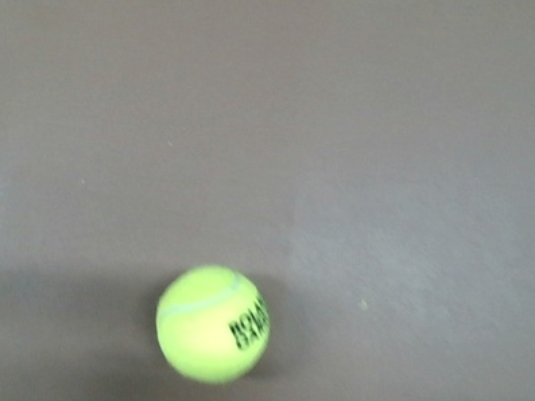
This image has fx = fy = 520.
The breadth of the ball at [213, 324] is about 0.065 metres.
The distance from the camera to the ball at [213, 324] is 0.288 metres.
